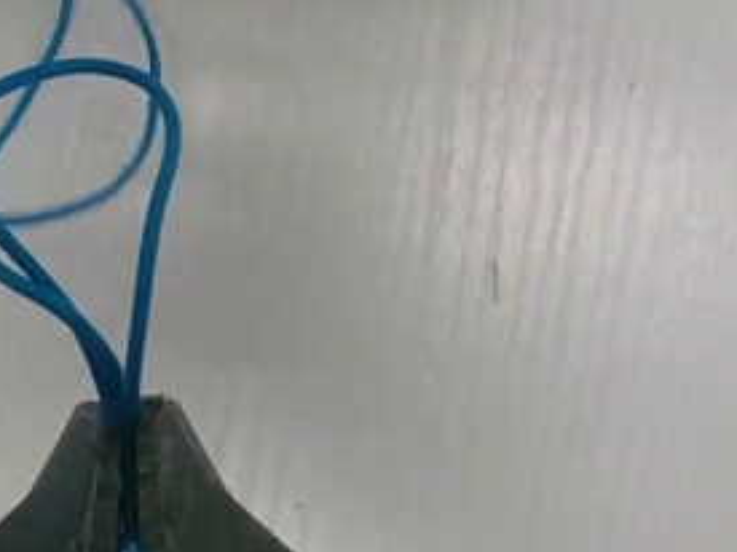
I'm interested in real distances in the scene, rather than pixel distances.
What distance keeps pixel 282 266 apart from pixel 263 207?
0.012 m

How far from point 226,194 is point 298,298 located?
0.024 meters

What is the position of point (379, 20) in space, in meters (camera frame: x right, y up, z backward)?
(0.000, 0.047, -0.217)

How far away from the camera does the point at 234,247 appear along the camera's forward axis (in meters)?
0.222

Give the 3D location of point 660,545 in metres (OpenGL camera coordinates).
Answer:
(0.054, -0.051, -0.236)

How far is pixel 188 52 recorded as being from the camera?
21.5 cm

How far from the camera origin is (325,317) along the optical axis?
225 mm

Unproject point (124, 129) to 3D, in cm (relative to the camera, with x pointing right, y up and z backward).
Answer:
(-4.7, 2.8, -21.7)

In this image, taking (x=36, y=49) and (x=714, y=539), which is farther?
(x=714, y=539)

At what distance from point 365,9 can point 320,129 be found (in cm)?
2.3

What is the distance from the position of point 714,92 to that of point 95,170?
0.374 feet

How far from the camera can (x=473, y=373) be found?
228 mm

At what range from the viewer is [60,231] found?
219 millimetres

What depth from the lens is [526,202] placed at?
22.4 centimetres

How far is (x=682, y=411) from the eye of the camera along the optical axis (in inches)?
9.12

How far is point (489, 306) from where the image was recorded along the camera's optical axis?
0.226 metres

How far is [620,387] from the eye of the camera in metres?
0.230

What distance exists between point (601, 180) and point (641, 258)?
1.6cm
